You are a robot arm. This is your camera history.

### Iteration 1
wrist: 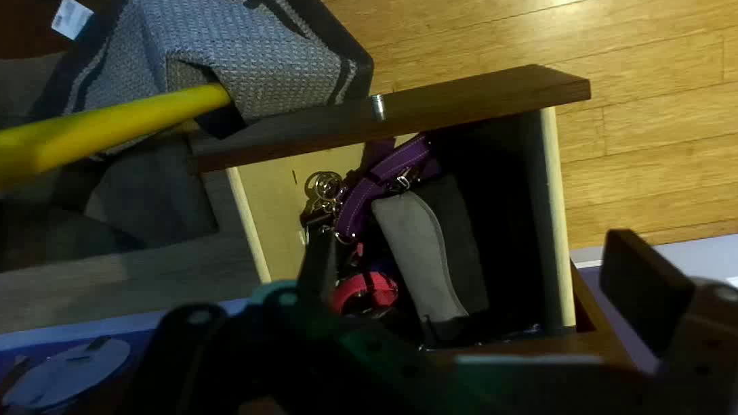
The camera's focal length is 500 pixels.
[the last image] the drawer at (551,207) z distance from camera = 45 cm.
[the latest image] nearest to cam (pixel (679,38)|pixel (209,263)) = Pixel (679,38).

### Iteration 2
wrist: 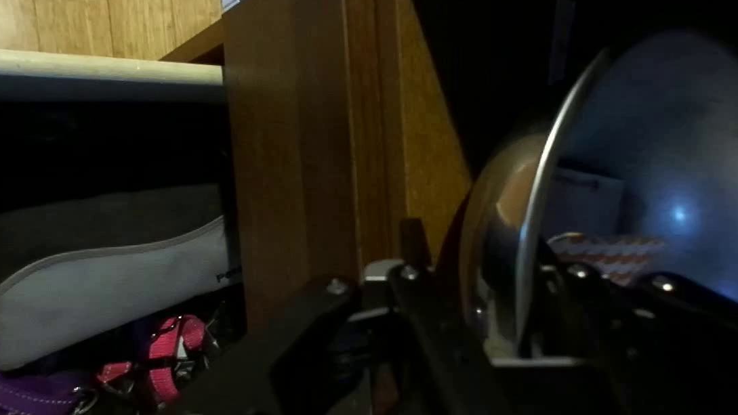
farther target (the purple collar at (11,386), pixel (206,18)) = Pixel (206,18).
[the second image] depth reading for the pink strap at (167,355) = 39 cm.
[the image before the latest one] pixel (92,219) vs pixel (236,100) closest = Pixel (236,100).
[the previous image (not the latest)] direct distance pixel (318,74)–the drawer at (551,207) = 86 cm.
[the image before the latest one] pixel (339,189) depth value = 60 cm.
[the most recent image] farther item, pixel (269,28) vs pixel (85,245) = Pixel (85,245).
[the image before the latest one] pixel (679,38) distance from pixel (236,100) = 110 cm.
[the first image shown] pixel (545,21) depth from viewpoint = 125 cm.
